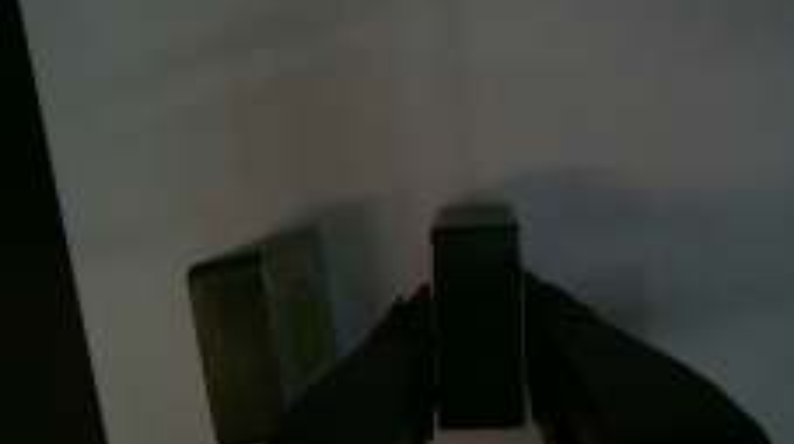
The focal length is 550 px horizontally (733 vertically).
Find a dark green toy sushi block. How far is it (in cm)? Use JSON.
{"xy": [264, 316], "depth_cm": 13.4}
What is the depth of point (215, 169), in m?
0.167
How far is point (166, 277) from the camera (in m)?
0.173
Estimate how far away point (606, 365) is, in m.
0.095
